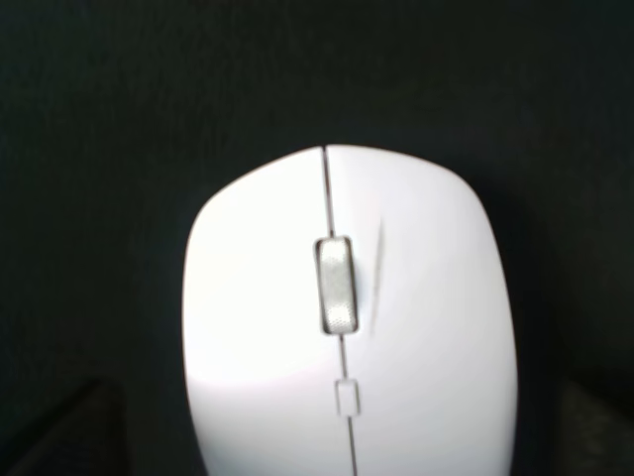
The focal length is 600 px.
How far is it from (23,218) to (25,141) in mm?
17

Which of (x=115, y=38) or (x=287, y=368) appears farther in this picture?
(x=115, y=38)

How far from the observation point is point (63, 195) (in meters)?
0.125

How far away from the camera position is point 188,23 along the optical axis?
11.3 centimetres

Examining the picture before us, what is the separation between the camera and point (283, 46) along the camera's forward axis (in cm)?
11.4

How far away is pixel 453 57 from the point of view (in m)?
0.114

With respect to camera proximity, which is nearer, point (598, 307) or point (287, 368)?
point (287, 368)

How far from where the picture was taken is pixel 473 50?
0.113m

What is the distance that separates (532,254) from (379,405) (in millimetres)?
58

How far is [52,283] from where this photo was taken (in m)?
0.132

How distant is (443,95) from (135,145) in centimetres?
6.1

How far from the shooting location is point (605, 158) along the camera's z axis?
120mm

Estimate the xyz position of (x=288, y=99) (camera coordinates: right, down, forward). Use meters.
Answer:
(-0.006, -0.027, 0.117)

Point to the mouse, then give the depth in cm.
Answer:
(347, 317), 8.7 cm

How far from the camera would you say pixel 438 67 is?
0.114 metres

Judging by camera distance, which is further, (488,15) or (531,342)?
(531,342)

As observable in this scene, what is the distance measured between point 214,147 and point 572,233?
75 mm

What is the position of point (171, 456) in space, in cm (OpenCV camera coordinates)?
(-3.6, 5.3, 14.8)
